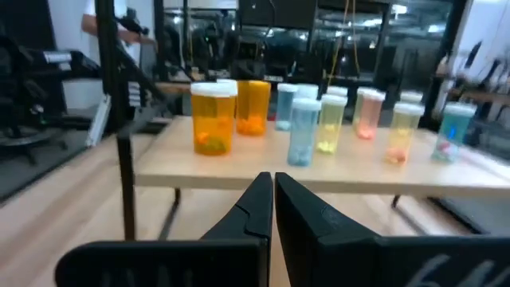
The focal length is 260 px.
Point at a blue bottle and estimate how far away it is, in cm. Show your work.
Location: (305, 106)
Edges: (299, 166), (307, 98)
Size in pixels = sqrt((307 - 299)^2 + (166 - 98)^2) = 68 px
Physical size: about 6.5 cm
Distance from the camera = focal length * physical size / size in pixels = 260 * 6.5 / 68 = 24.9 cm
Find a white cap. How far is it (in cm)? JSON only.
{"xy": [459, 108], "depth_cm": 28.0}
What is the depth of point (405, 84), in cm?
463.0
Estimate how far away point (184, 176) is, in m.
0.213
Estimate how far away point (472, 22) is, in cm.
356.4
